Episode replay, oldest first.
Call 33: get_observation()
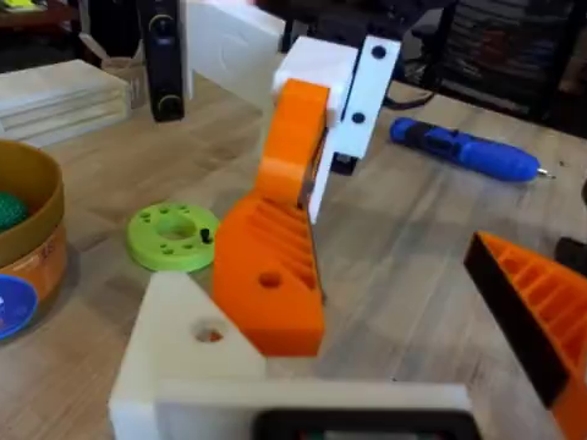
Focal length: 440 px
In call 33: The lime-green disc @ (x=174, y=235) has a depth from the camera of 16.7 inches.
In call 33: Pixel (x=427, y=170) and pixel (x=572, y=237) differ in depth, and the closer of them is pixel (x=572, y=237).
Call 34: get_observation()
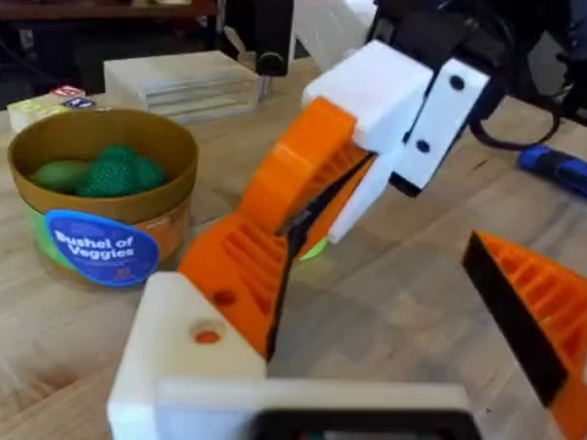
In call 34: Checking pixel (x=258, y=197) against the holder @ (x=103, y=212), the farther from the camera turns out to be the holder @ (x=103, y=212).
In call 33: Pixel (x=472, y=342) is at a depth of 15.2 inches.
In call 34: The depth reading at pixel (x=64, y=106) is 20.6 inches.
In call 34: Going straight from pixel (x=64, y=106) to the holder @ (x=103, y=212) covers 12.1 inches.
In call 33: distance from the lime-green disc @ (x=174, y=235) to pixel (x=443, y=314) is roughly 10.2 inches
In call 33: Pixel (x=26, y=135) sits 20.4 inches from the camera.
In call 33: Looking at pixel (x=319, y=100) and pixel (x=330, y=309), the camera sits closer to pixel (x=319, y=100).
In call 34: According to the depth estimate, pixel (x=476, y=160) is 25.9 inches from the camera.
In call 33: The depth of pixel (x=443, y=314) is 16.0 inches.
